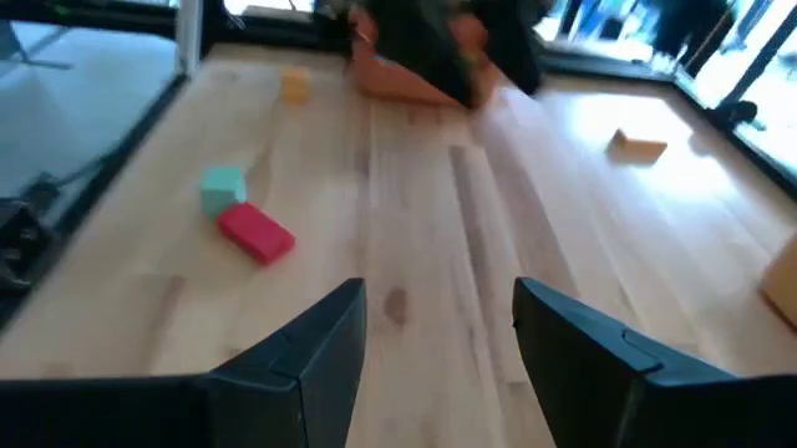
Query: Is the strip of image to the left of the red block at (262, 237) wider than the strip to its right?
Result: No
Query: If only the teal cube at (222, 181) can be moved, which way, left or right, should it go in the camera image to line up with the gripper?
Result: Right
